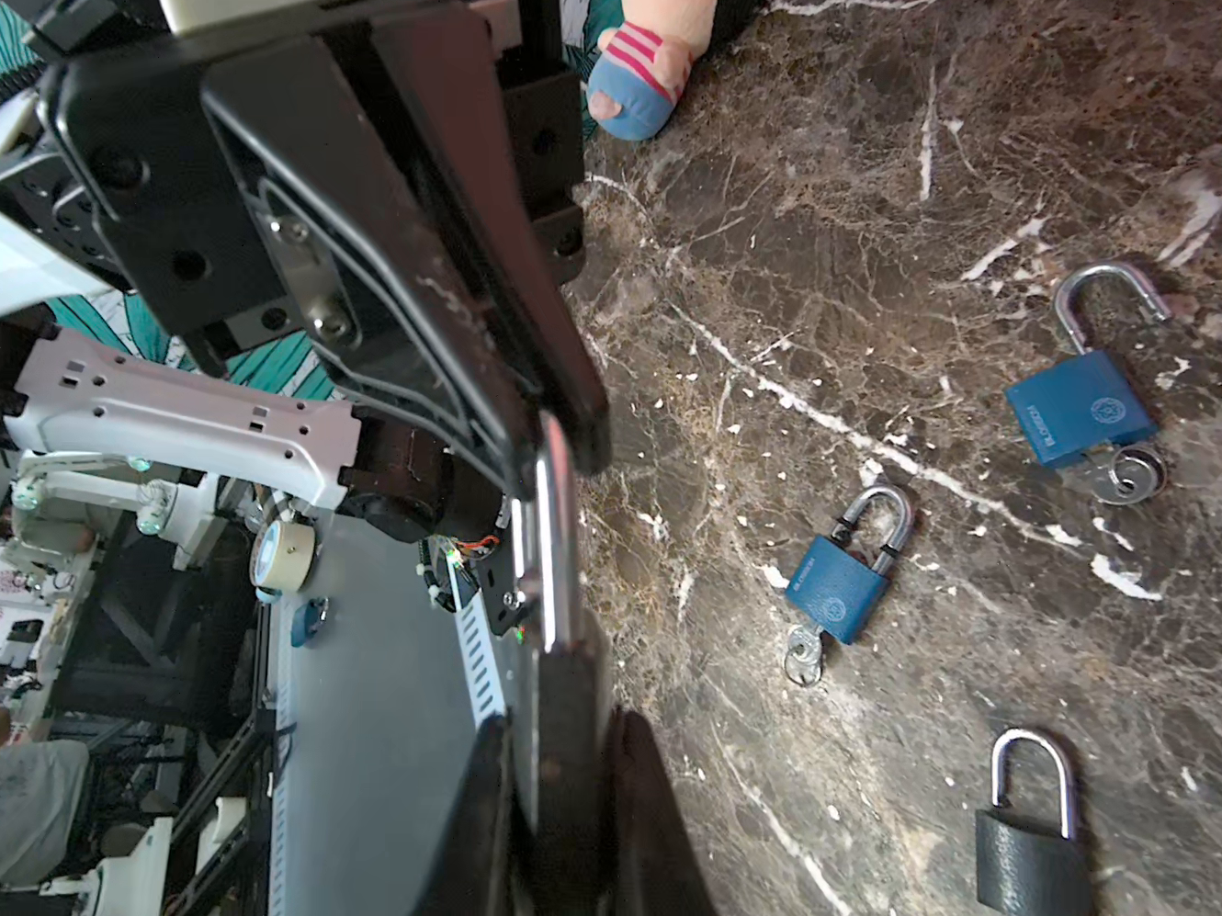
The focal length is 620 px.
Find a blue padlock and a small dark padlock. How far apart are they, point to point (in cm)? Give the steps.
Blue padlock: at (840, 586), depth ≈ 29.3 cm
Small dark padlock: at (1035, 885), depth ≈ 21.1 cm
Difference across the image ≈ 7.8 cm
Depth difference = 29.3 - 21.1 = 8.2 cm
Total distance = sqrt(difference across the image^2 + depth difference^2) = sqrt(7.8^2 + 8.2^2) = 11.3 cm
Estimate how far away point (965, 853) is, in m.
0.238
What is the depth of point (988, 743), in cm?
24.3
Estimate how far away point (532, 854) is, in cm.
6.9
